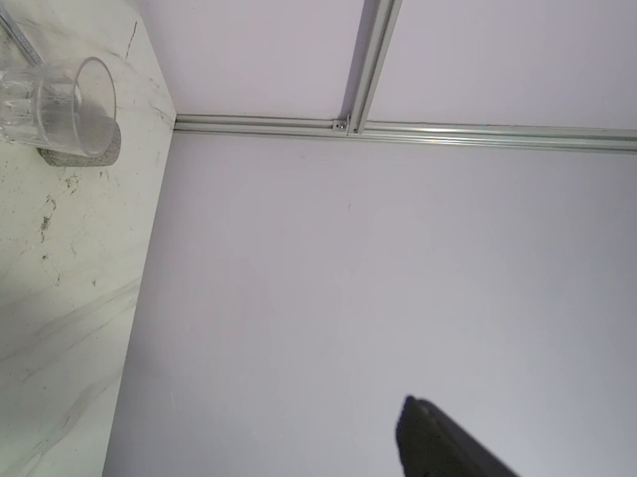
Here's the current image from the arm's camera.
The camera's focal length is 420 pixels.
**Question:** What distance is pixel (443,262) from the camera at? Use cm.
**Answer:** Looks like 86.9 cm.

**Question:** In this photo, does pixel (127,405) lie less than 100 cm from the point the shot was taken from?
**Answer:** Yes

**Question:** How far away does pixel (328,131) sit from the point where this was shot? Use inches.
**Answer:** 36.0 in or so.

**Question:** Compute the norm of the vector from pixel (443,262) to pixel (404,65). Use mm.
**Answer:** Around 342 mm, point to point.

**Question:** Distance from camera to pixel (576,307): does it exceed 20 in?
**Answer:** Yes

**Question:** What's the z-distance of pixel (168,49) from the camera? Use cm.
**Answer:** Maybe 70.2 cm.

